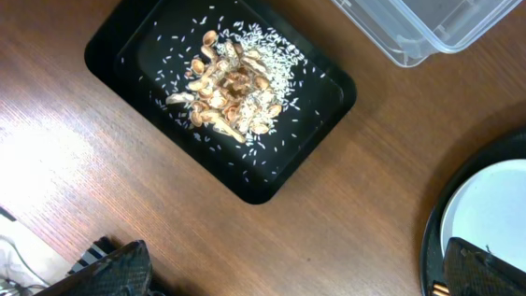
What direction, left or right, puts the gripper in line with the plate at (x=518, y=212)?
Right.

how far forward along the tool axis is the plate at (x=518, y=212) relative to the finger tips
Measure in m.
0.239 meters.

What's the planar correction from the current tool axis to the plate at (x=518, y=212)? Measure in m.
0.279 meters right, then 0.169 meters down.

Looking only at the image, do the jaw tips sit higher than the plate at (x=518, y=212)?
No.

